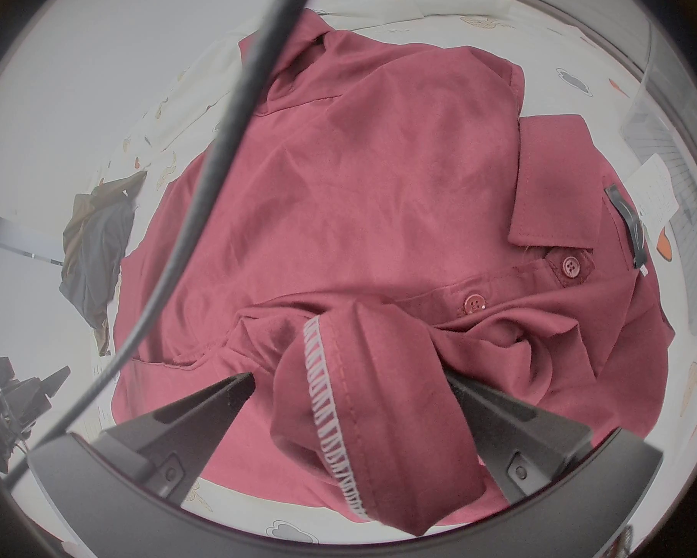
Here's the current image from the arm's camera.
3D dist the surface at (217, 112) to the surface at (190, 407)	44.0 cm
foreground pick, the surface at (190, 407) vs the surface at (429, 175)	The surface at (190, 407)
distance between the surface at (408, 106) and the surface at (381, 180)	4.9 cm
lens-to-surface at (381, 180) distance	10.6 cm
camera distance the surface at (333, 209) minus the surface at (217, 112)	-13.6 cm
